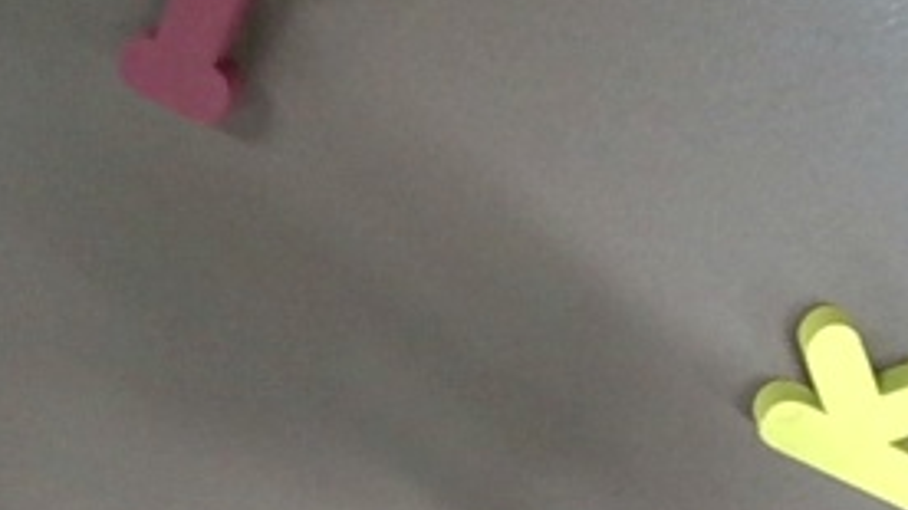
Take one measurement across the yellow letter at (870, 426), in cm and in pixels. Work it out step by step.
Real size ≈ 1.9 cm
Edges: (844, 481), (902, 364)
Size in the image = √((902 - 844)² + (481 - 364)²) = 131 px
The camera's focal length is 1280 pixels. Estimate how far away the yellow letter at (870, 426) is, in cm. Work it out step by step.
Distance = focal length × real size / size in the image = 1280 × 1.9 / 131 = 18.6 cm
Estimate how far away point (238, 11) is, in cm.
17.2
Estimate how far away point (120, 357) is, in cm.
20.1
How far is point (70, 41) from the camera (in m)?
0.18
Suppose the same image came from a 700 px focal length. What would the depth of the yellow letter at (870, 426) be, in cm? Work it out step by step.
Distance = focal length × real size / size in the image = 700 × 1.9 / 131 = 10.2 cm
